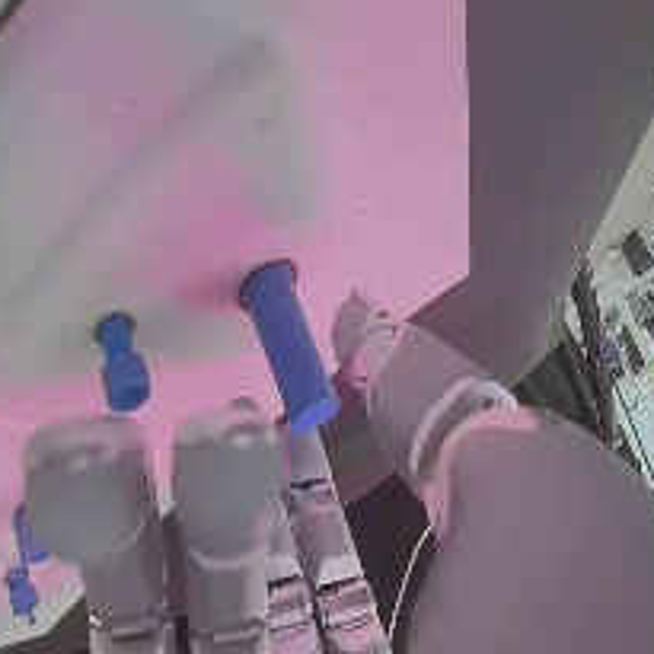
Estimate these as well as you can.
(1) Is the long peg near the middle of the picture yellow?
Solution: No, the long peg near the middle is blue.
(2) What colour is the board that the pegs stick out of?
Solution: The board looks mostly pink, with some greyish-white areas.
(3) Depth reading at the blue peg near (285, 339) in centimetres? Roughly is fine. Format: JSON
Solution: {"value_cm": 13}
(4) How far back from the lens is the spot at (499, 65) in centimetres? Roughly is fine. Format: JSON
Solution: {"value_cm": 13}
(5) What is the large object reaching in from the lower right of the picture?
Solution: It is the thumb of a robotic hand.
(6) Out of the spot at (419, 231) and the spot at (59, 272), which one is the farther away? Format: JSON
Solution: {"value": "spot at (419, 231)"}
